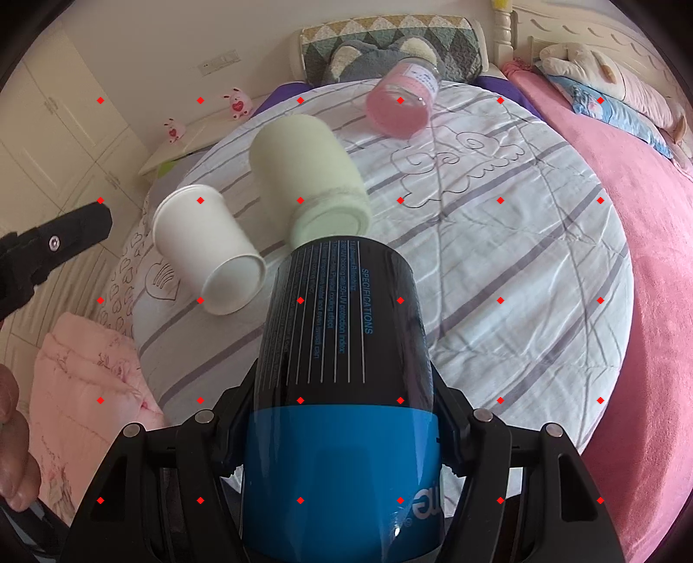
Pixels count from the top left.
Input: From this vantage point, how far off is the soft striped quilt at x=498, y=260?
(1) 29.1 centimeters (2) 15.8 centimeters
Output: 2
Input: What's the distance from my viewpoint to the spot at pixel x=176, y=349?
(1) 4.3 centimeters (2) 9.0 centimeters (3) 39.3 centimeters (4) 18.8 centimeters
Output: 4
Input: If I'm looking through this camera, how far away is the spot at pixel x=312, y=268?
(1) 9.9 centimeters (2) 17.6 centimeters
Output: 1
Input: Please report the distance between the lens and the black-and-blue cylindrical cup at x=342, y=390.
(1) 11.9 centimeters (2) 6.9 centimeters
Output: 2
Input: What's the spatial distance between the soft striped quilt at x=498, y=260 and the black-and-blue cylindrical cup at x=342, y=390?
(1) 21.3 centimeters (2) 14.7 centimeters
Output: 2
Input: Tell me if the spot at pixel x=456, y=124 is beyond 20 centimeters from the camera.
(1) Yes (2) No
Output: 1
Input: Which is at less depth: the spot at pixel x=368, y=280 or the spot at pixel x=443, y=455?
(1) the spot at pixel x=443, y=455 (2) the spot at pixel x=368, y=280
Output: 1
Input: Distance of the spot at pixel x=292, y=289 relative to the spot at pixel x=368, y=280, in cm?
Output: 2.8 centimeters
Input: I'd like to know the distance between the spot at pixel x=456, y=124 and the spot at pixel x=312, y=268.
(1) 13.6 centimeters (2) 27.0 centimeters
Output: 2
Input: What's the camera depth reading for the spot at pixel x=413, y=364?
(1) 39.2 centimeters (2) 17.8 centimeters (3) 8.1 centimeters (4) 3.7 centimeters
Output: 3
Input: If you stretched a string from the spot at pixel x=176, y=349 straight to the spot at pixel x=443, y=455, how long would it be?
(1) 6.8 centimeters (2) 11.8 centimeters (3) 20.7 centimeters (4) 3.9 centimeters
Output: 3
